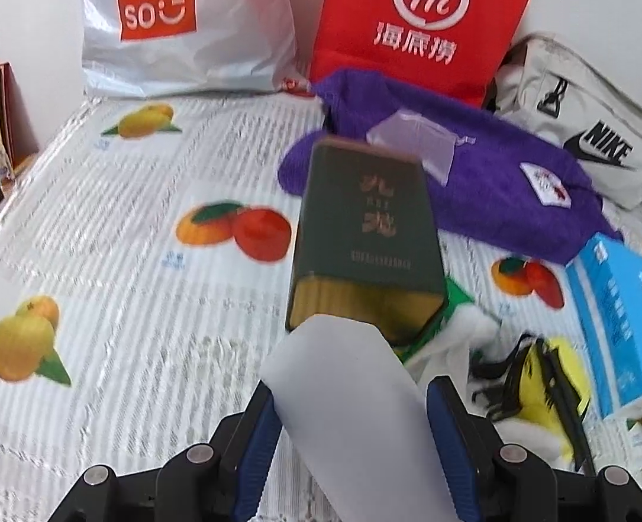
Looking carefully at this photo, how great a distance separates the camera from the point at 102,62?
30.8 centimetres

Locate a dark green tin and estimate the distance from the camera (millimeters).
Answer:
(368, 242), 183 millimeters

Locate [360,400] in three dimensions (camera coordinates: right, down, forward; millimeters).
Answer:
(10, 38, 94)

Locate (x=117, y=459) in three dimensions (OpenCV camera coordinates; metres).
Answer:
(-0.109, 0.098, 0.146)

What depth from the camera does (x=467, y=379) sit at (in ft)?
0.616

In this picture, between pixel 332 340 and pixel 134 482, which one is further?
pixel 332 340

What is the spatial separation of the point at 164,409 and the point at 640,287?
0.366 metres

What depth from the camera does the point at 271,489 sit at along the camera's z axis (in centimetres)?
15.3

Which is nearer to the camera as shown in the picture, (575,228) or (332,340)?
(332,340)

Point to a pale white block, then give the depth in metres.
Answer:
(362, 443), 0.089 metres

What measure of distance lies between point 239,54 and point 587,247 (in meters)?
0.388

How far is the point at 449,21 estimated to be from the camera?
0.333 m

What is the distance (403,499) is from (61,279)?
24.2 cm

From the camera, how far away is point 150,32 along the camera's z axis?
0.274m

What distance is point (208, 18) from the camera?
0.898 ft

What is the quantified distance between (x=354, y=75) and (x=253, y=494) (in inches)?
16.58

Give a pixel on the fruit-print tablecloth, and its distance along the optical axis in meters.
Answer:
(96, 248), 0.224 meters

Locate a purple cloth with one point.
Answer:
(480, 183)

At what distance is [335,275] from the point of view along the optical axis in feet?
0.553

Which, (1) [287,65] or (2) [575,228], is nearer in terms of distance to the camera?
(2) [575,228]

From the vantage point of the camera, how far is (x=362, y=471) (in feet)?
0.287
